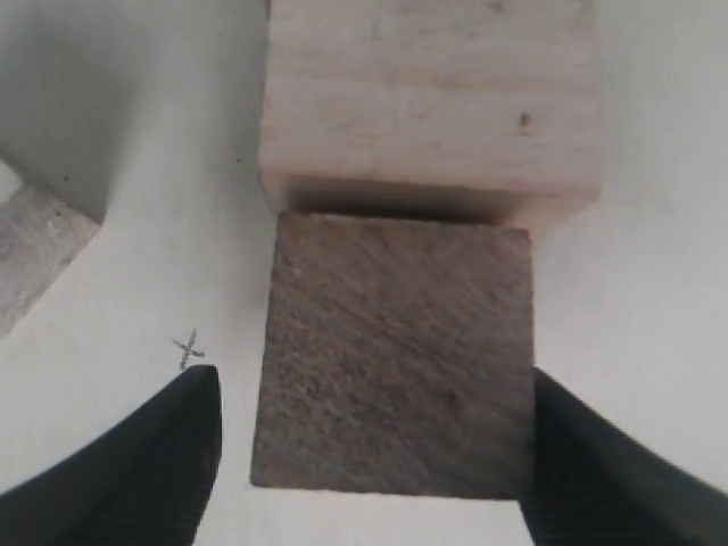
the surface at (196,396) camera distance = 10.1 centimeters
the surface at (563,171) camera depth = 9.6 centimeters
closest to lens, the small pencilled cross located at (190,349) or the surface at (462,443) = the surface at (462,443)
